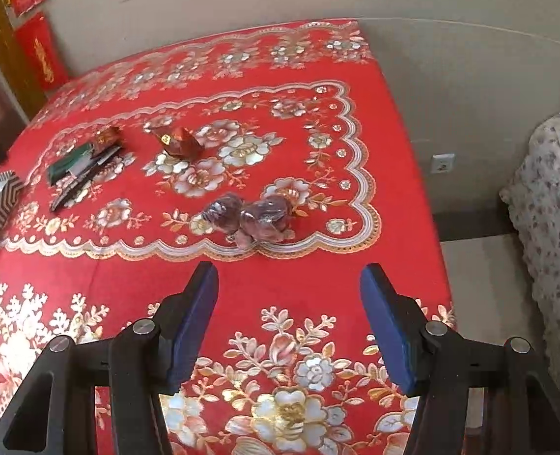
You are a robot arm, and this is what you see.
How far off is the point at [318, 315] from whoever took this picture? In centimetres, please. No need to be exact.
Around 22 centimetres.

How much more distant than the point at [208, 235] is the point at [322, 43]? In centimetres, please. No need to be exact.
Around 20 centimetres.

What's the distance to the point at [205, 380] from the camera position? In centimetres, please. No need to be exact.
Around 21 centimetres.

